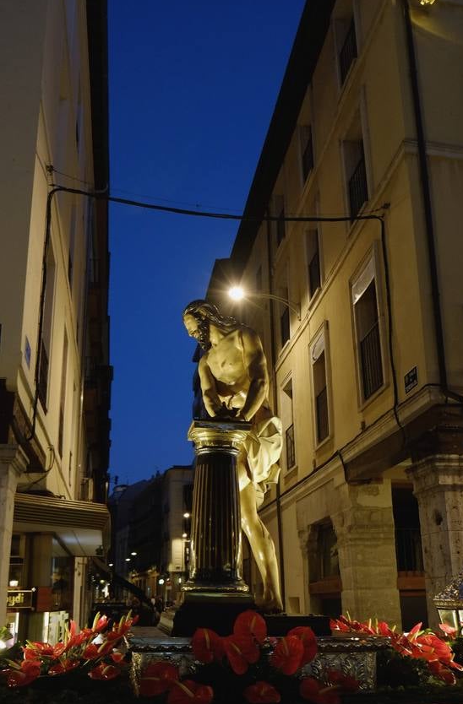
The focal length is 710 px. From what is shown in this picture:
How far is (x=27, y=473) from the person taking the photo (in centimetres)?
1088

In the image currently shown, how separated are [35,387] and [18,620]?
15.0 ft

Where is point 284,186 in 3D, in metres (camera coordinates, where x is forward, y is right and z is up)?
(20.27, 1.50, 4.72)

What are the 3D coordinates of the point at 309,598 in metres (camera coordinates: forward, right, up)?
(15.67, 1.73, -5.44)

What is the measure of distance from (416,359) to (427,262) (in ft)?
4.67

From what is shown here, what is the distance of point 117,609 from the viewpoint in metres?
22.7

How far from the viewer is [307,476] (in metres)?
16.1

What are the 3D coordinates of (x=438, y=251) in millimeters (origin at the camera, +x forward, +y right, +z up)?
(10403, 3019, 1475)

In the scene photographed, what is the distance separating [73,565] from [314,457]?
25.5 feet

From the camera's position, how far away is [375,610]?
1220cm

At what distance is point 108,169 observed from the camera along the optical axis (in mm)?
24075

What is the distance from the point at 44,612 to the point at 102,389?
19.1m

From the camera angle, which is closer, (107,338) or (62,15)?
(62,15)

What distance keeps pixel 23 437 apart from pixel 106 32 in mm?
13044

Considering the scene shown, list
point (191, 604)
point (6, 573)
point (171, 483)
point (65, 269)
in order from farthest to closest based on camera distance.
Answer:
point (171, 483) → point (65, 269) → point (6, 573) → point (191, 604)

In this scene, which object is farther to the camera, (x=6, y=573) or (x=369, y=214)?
(x=369, y=214)

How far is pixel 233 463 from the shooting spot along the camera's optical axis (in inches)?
224

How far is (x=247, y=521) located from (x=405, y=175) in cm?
689

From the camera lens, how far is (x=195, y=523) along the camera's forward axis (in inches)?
218

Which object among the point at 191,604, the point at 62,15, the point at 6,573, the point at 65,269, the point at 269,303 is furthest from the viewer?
the point at 269,303

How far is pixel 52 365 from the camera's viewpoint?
12797 millimetres

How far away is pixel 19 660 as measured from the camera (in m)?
4.76

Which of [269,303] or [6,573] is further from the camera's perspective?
[269,303]
